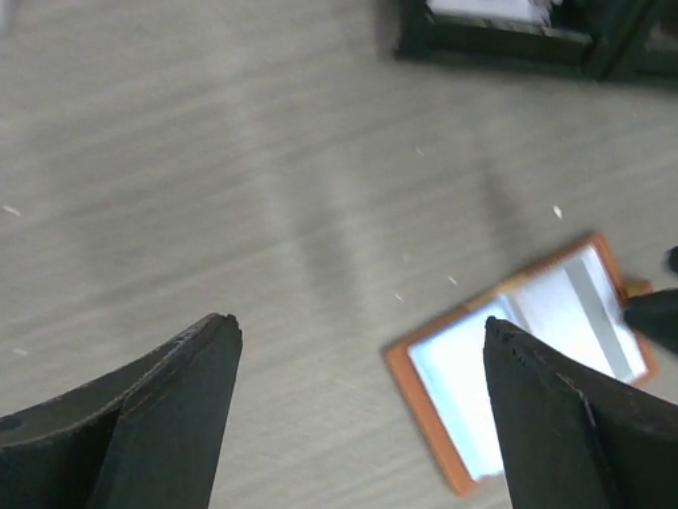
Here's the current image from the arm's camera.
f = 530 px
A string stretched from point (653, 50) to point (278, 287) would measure 24.1 cm.
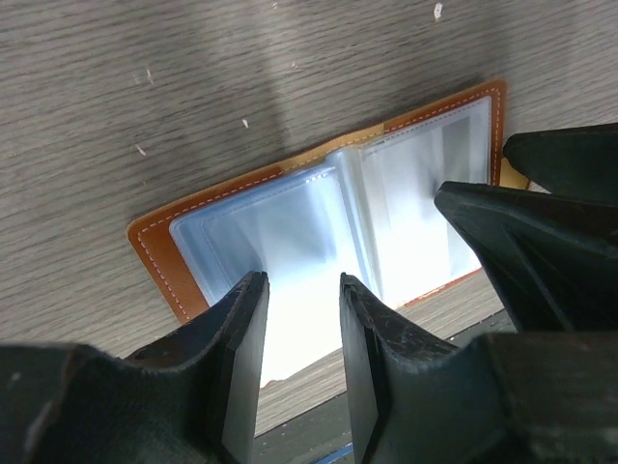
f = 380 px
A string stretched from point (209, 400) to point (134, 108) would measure 9.0 cm.
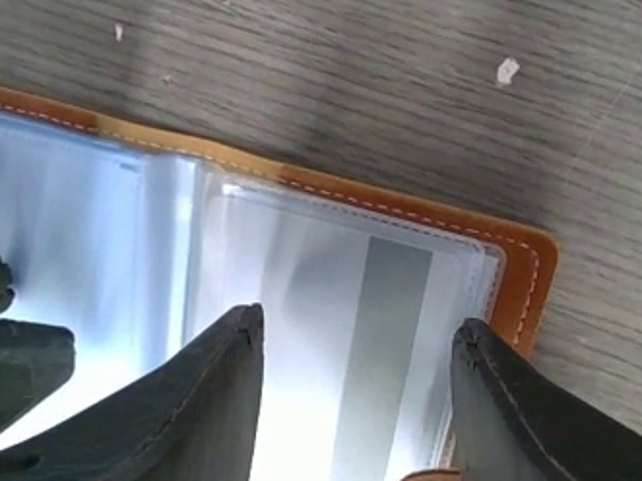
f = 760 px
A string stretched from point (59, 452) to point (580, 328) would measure 10.9 cm.
